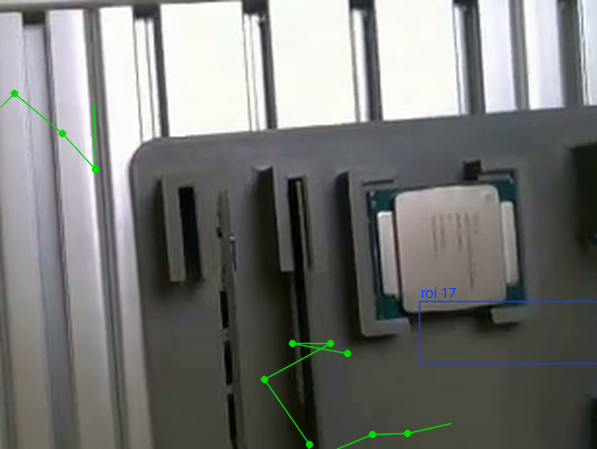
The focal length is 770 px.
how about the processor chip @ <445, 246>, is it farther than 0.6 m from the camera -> No.
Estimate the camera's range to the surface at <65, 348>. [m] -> Approx. 0.262 m.
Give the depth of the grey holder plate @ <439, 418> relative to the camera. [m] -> Approx. 0.281 m.
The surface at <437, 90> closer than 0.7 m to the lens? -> Yes.
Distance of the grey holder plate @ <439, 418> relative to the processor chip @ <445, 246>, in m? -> Approx. 0.063 m.
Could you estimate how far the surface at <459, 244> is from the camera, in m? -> Approx. 0.270 m.
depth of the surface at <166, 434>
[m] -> Approx. 0.263 m.
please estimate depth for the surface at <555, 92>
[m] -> Approx. 0.305 m.
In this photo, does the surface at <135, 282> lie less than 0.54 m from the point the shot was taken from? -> Yes.
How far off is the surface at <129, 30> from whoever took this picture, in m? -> Approx. 0.273 m.
